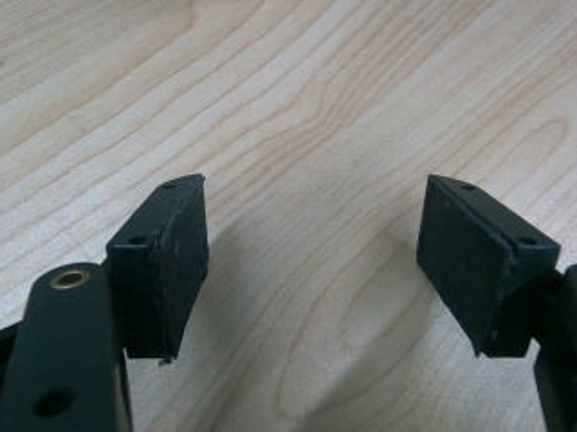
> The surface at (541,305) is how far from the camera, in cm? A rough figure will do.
6 cm
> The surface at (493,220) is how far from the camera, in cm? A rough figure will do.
7 cm
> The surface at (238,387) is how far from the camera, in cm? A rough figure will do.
9 cm
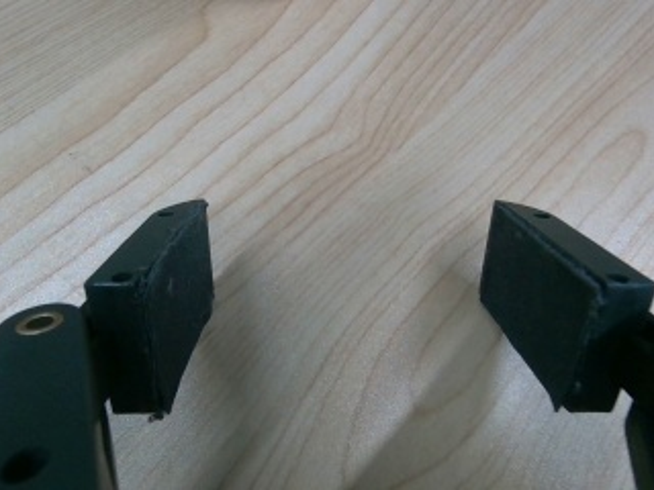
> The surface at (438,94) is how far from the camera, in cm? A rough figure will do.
13 cm
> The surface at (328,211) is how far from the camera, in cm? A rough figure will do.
12 cm
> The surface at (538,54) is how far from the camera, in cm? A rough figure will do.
14 cm
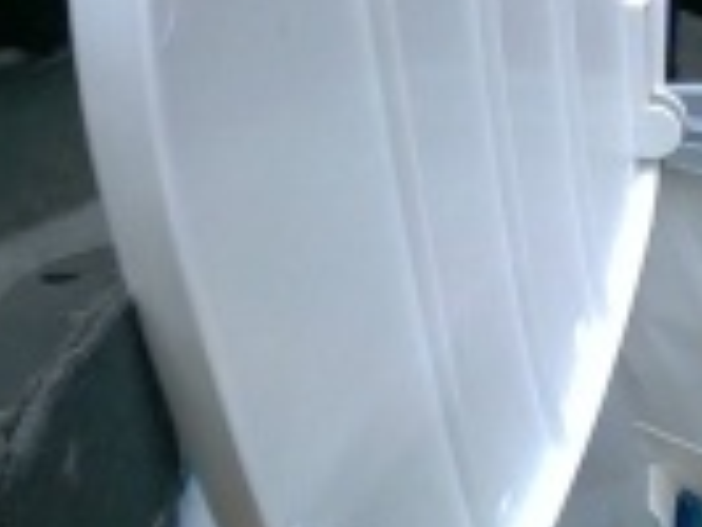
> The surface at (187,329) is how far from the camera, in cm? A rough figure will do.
9 cm
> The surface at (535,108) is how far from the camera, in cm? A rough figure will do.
18 cm
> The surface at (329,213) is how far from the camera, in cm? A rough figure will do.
12 cm
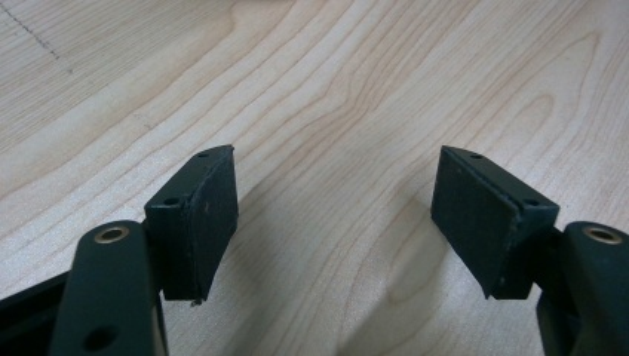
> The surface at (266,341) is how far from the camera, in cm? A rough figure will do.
9 cm
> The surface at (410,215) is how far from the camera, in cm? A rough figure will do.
11 cm
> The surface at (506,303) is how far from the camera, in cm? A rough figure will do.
9 cm
